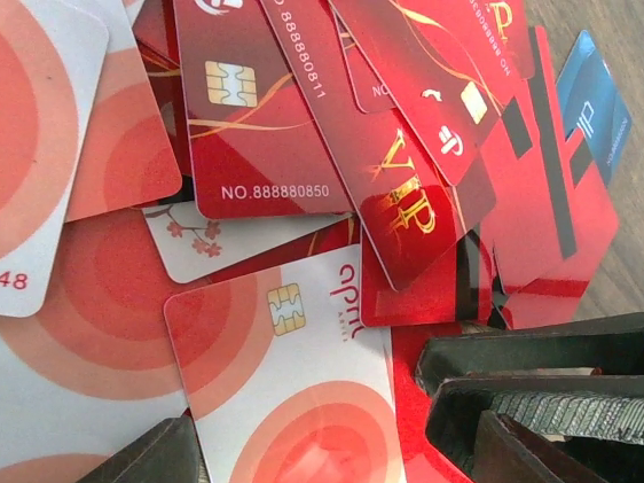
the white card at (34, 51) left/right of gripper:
Left
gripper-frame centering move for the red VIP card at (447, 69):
Right: 3.2 cm and up: 7.2 cm
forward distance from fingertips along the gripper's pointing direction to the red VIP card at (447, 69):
7.1 cm
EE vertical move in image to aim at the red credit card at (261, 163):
Up
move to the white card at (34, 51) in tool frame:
Left: 5.1 cm, up: 7.5 cm and forward: 1.3 cm
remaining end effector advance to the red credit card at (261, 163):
2.7 cm
